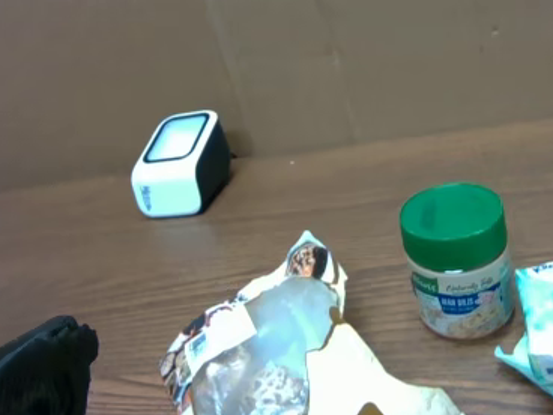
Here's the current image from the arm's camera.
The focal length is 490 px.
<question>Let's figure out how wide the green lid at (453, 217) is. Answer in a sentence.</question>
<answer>The span of the green lid at (453, 217) from edge to edge is 6.2 centimeters.</answer>
